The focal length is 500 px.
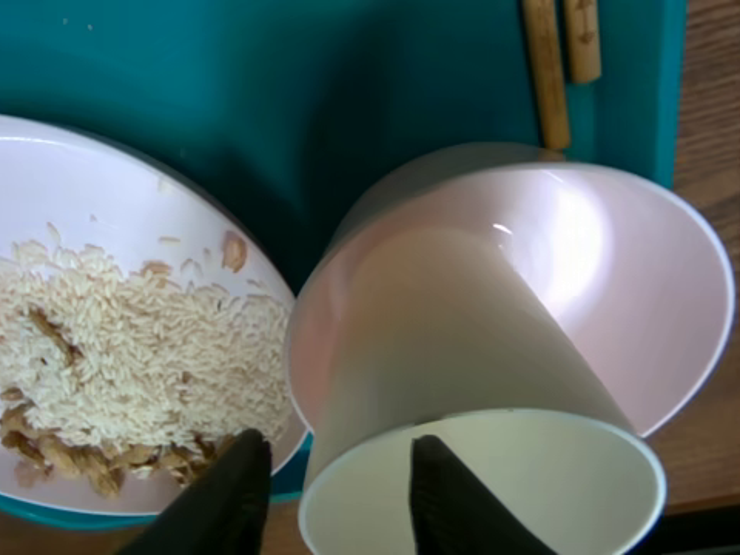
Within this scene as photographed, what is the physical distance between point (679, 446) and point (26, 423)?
11.51 inches

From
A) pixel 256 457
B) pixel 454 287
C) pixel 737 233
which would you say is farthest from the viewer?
pixel 737 233

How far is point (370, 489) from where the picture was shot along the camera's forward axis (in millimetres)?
123

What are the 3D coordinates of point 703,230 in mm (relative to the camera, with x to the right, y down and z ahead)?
(74, -10, 115)

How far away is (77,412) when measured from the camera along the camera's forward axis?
181mm

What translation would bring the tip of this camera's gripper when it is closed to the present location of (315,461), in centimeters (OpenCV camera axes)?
(-0.5, 0.3, 0.6)

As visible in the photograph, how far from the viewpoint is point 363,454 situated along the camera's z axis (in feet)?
0.299

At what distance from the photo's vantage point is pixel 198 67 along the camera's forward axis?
13.5 centimetres

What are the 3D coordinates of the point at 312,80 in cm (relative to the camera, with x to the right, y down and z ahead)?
(-1.6, -5.5, 13.8)

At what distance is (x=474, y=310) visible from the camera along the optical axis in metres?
0.114

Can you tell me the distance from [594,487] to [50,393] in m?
0.183

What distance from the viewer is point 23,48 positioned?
0.430 ft

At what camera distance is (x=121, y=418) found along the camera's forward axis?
0.611 ft

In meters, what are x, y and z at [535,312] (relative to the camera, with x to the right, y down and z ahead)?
(0.040, 0.008, 0.123)

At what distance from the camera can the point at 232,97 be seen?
0.461ft

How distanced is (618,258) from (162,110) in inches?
5.62

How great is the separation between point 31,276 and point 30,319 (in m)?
0.016

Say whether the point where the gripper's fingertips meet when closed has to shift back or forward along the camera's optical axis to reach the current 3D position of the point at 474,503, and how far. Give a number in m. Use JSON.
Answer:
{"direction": "back", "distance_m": 0.028}

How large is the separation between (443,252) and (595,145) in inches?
2.25

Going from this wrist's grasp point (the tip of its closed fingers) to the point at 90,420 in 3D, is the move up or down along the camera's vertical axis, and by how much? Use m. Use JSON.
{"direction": "down", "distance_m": 0.020}

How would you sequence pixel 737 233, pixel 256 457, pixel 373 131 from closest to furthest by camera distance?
pixel 256 457 < pixel 373 131 < pixel 737 233

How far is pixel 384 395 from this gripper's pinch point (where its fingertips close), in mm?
15

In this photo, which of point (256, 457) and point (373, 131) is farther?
point (373, 131)

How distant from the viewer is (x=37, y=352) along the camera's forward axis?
0.172m

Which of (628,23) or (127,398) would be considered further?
(127,398)

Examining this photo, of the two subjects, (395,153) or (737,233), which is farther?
(737,233)

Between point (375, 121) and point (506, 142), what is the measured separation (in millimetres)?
39
